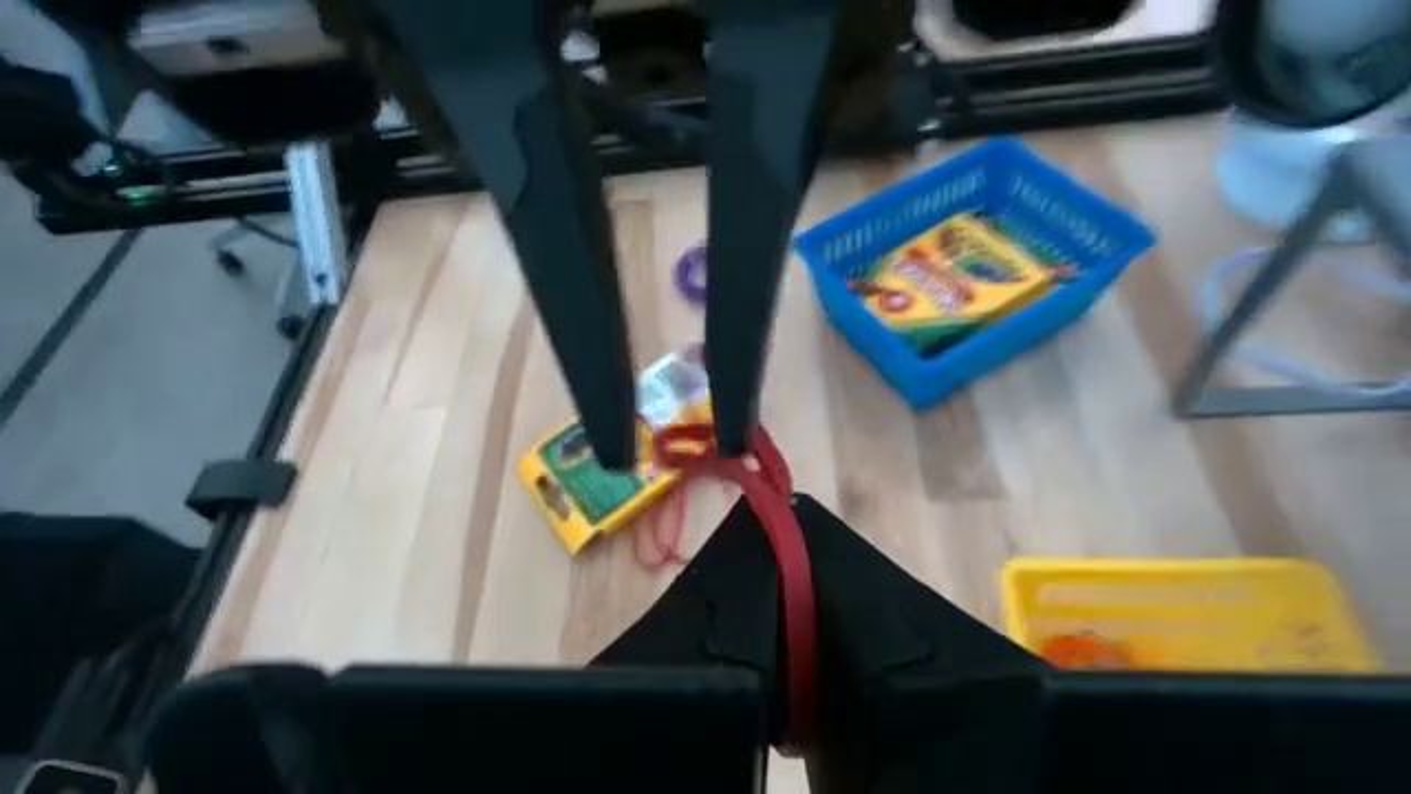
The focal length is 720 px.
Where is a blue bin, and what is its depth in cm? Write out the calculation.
Pixel: (997, 184)
Edges: (842, 333), (1090, 190)
Size in the image = √((1090 − 842)² + (333 − 190)²) = 286 px
Actual size ≈ 15.4 cm
Depth = focal length × actual size / size in the image = 720 × 15.4 / 286 = 38.8 cm
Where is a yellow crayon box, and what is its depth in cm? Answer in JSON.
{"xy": [589, 497], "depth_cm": 36.3}
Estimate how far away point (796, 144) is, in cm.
9.5
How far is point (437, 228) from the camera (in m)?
0.529
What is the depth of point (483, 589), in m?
0.353
